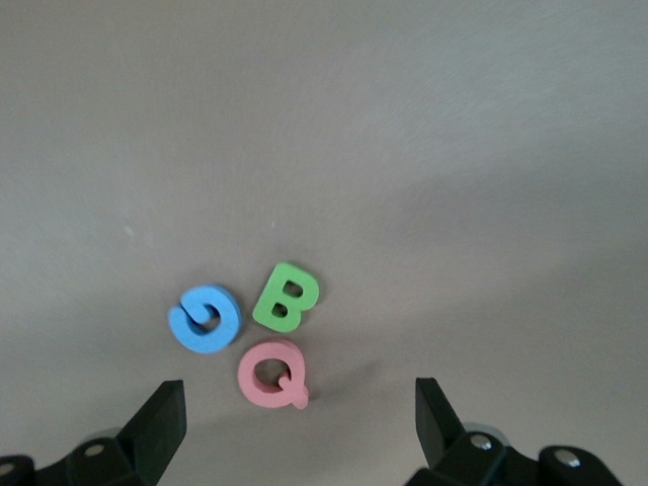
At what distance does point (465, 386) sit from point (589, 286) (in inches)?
3.21

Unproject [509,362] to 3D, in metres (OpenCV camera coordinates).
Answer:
(0.094, 0.061, 0.200)

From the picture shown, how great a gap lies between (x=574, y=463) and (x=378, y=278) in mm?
113

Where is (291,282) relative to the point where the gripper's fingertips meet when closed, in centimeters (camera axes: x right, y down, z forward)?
(-0.6, -4.1, 2.7)

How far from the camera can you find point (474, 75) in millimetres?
189

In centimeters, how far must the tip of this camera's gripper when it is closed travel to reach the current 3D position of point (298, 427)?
4.9

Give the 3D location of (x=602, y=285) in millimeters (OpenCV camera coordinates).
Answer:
(141, 21, 198)

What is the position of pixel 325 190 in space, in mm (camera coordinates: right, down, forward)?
(0, -26, 191)

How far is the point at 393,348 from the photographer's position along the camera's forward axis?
0.648 ft

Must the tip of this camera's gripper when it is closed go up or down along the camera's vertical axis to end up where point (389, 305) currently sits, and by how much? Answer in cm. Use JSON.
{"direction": "up", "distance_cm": 2.9}

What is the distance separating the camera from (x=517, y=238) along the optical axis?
19.6 centimetres

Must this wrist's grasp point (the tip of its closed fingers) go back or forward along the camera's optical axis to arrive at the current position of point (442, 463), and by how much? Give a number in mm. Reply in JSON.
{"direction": "back", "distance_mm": 70}

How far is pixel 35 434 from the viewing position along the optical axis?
195 mm

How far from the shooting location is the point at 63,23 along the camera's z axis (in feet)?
0.598

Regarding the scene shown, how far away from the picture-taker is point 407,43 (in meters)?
0.187

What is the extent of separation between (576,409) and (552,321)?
0.050 meters

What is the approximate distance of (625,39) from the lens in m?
0.190

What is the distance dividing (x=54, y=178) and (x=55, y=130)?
0.023 m

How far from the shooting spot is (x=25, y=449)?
19.6cm

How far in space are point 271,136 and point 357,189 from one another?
4.9 centimetres

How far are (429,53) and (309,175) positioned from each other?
0.083m

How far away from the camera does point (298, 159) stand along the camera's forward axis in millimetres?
190
